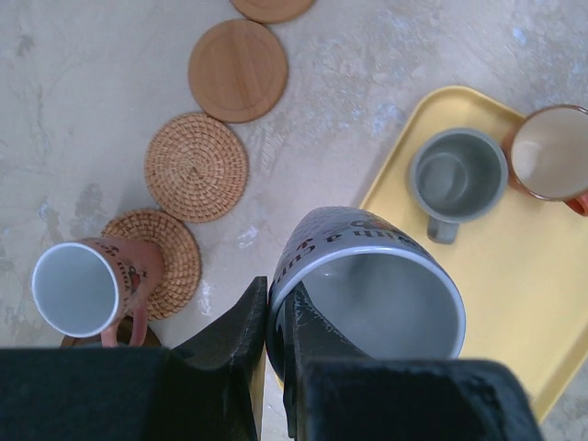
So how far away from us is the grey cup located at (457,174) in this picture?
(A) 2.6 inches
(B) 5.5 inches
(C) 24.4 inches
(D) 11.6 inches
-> D
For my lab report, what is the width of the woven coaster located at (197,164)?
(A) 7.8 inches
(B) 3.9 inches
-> B
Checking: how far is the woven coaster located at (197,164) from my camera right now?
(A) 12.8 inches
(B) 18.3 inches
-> A
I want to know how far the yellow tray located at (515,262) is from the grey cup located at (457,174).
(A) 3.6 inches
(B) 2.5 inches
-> A
